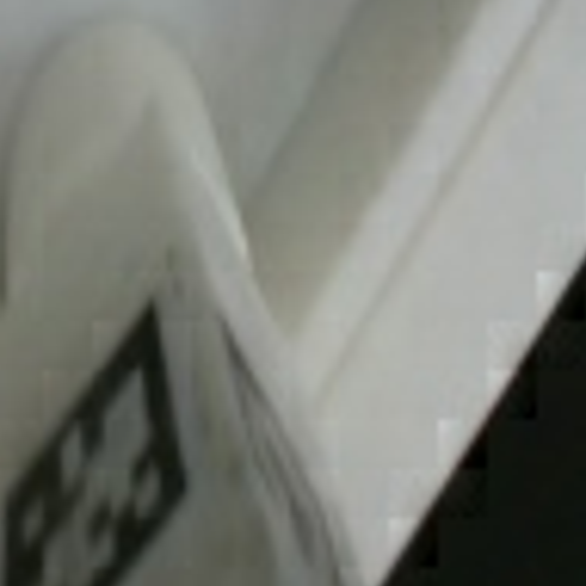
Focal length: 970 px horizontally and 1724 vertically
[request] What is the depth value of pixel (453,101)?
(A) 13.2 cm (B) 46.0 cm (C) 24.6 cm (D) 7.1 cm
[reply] A
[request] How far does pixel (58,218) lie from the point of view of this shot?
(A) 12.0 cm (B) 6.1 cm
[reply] A
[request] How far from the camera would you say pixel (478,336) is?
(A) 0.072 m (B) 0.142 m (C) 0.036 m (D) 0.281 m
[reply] B
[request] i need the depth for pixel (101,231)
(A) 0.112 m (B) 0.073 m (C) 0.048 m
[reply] A
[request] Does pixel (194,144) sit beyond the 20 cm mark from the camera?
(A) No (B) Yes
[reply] A
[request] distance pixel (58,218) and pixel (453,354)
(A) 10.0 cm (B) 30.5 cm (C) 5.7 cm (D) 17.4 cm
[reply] C
